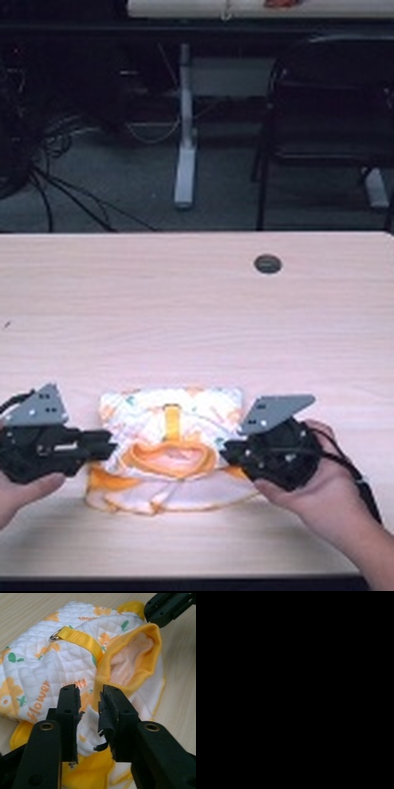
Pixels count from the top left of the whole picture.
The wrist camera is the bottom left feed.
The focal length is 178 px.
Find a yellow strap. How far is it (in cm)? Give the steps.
Position in the image: (81, 638)
Edge pixels: (62, 628), (102, 655)
Size in the image = √((102 - 62)² + (655 - 628)²) = 48 px
Real size ≈ 4.8 cm
Distance = focal length × real size / size in the image = 178 × 4.8 / 48 = 17.8 cm
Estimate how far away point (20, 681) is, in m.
0.153
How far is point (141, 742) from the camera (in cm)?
6.7
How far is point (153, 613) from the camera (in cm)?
19.2
